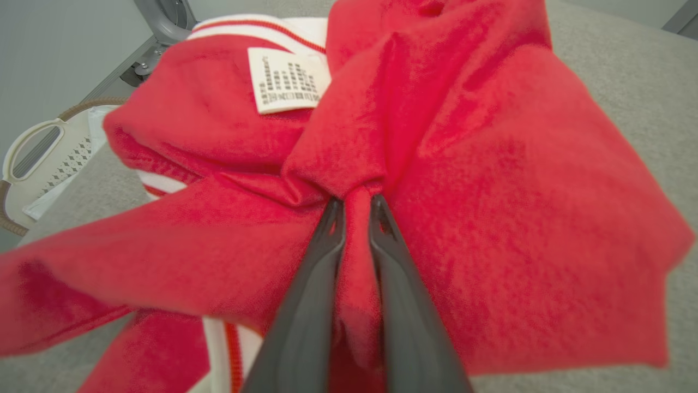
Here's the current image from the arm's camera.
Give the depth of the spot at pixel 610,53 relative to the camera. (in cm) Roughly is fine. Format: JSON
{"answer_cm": 15}

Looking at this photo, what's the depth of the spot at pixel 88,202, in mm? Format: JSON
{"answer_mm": 121}

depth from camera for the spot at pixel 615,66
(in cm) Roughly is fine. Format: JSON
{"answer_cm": 14}

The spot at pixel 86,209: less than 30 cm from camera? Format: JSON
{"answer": true}

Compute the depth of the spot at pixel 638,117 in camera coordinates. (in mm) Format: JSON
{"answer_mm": 122}

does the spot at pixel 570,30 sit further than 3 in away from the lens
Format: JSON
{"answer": true}

